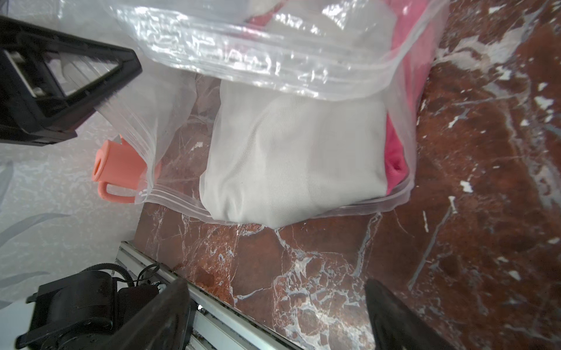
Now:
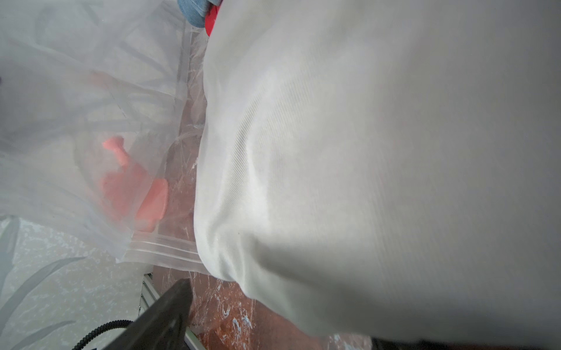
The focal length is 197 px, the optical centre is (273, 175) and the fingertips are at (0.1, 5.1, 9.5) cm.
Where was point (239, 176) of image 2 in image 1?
[248, 149]
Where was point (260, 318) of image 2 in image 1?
[241, 248]
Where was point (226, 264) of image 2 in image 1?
[229, 202]
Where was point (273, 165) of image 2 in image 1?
[270, 143]
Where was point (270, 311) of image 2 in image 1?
[249, 242]
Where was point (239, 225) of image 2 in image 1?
[243, 178]
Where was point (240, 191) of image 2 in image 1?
[247, 158]
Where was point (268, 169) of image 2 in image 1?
[268, 146]
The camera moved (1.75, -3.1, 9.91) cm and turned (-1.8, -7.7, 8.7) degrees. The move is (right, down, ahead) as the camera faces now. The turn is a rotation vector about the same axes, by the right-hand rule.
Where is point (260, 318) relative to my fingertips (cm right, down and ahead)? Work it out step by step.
Match in image 1: (241, 248)
Lens distortion: small
Corrected for the turn = (241, 248) rotated by (1.8, 7.7, -8.7) degrees = (279, 242)
Parallax in y = 242 - 318 = -76 px
Pixels from centre = 242 - 175 = 67 px
Depth = (focal length * move down - pixels from centre * move ahead) / parallax = (197 * (-3.1) - 67 * 9.91) / (-76) = (-610.7 - 663.97) / (-76) = -1274.67 / (-76) = 16.8 cm
Right of the camera ~ -1.2 cm
Down from the camera ~ 11.3 cm
From the fingertips = (right, down, depth) - fingertips = (-1.2, 11.3, 16.8) - (0.1, 5.1, 9.5) = (-1.3, 6.2, 7.3) cm
Between the fingers? no
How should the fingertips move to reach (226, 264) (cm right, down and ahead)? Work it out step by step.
Match in image 1: (229, 202)
Lens distortion: small
Corrected for the turn = (229, 202) rotated by (1.8, 7.7, -8.7) degrees = (260, 199)
Parallax in y = 199 - 264 = -65 px
Pixels from centre = 199 - 175 = 24 px
Depth = (focal length * move down - pixels from centre * move ahead) / parallax = (197 * (-3.1) - 24 * 9.91) / (-65) = (-610.7 - 237.84) / (-65) = -848.54 / (-65) = 13.1 cm
Right of the camera ~ -3.2 cm
Down from the camera ~ 5.5 cm
From the fingertips = (right, down, depth) - fingertips = (-3.2, 5.5, 13.1) - (0.1, 5.1, 9.5) = (-3.3, 0.4, 3.6) cm
Between the fingers? no
